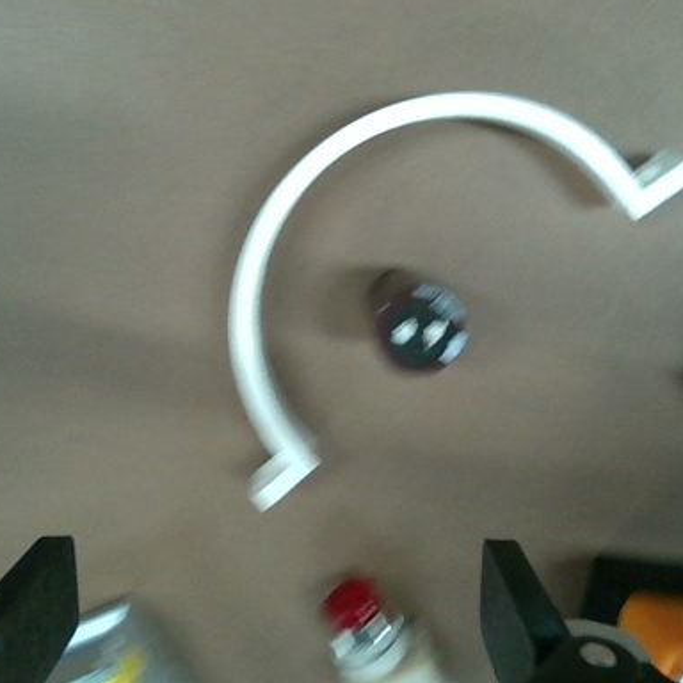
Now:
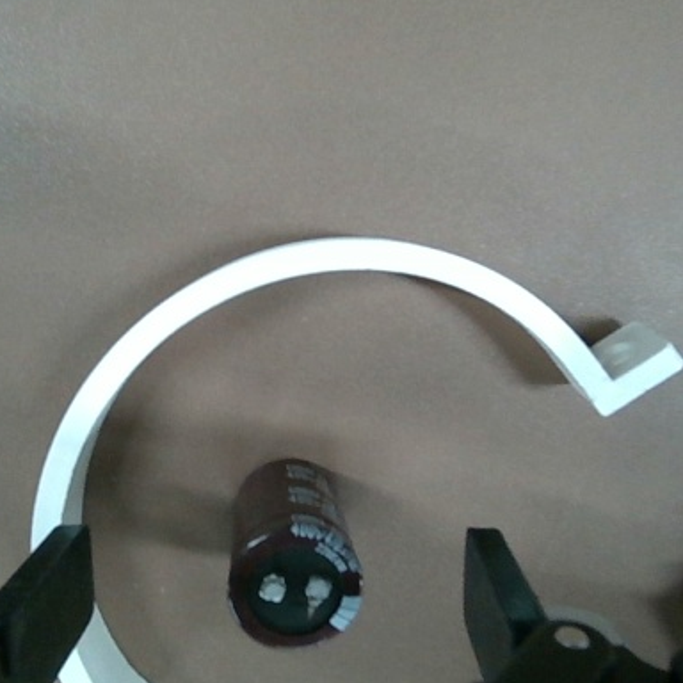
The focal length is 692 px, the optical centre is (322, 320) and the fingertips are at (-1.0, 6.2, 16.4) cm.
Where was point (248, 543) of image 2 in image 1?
[381, 308]
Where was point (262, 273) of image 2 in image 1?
[385, 120]
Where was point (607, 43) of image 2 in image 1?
out of view
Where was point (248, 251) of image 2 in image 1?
[369, 113]
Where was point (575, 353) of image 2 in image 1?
[613, 168]
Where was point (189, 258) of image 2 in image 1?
[326, 121]
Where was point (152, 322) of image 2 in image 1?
[310, 160]
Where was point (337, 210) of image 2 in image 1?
[434, 78]
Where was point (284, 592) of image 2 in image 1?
[410, 333]
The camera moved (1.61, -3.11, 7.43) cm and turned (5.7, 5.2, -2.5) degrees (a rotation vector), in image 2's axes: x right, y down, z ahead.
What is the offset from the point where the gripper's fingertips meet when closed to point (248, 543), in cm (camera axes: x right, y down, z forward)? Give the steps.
Same point in image 1: (381, 308)
Lens distortion: small
With the camera's turn undone = (381, 308) rotated by (-5.7, -5.2, 2.5) degrees = (317, 378)
Shift in y = 378 - 543 = -165 px
Pixels from centre = 378 - 320 = 58 px
Depth = (focal length * move down - pixels from centre * move ahead) / shift = (692 * (-3.11) - 58 * 7.43) / (-165) = (-2152.12 - 430.94) / (-165) = -2583.06 / (-165) = 15.7 cm
Right of the camera = (x - centre x) * depth / focal length = (248 - 322) * 15.7 / 692 = -1.7 cm
Down from the camera = (y - centre y) * depth / focal length = (543 - 320) * 15.7 / 692 = 5.1 cm
Offset = (right, down, depth) - fingertips = (-1.7, 5.1, 15.7) - (-1.0, 6.2, 16.4) = (-0.7, -1.1, -0.7) cm
Between the fingers? maybe
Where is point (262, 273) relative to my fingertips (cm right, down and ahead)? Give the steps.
Same point in image 1: (385, 120)
Lens distortion: small
With the camera's turn undone = (385, 120) rotated by (-5.7, -5.2, 2.5) degrees = (328, 195)
Shift in y = 195 - 273 = -78 px
Pixels from centre = 195 - 320 = -125 px
Depth = (focal length * move down - pixels from centre * move ahead) / shift = (692 * (-3.11) - (-125) * 7.43) / (-78) = (-2152.12 - (-928.75)) / (-78) = -1223.37 / (-78) = 15.7 cm
Right of the camera = (x - centre x) * depth / focal length = (262 - 322) * 15.7 / 692 = -1.4 cm
Down from the camera = (y - centre y) * depth / focal length = (273 - 320) * 15.7 / 692 = -1.1 cm
Offset = (right, down, depth) - fingertips = (-1.4, -1.1, 15.7) - (-1.0, 6.2, 16.4) = (-0.4, -7.3, -0.7) cm
Between the fingers? no
